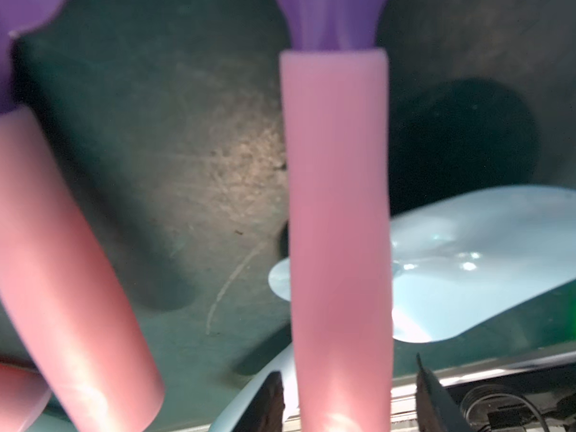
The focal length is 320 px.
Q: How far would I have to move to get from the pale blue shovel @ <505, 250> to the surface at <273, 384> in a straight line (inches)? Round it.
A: 3 inches
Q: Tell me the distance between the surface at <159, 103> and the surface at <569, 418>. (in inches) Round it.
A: 9 inches
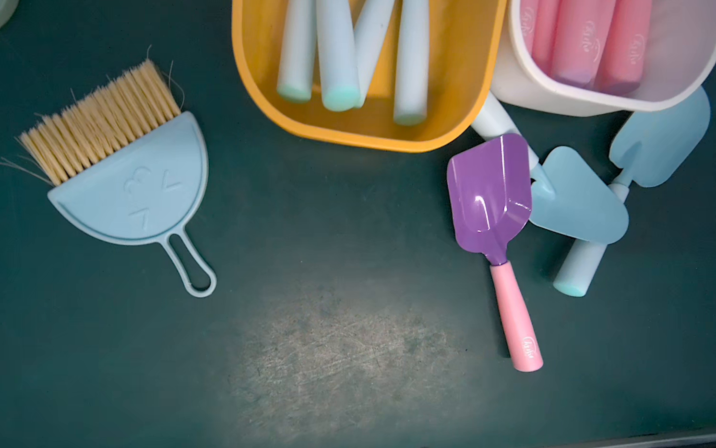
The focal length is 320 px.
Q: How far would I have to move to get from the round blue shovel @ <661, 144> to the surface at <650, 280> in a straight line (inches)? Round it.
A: 5 inches
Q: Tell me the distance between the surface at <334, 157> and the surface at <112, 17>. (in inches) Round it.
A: 7 inches
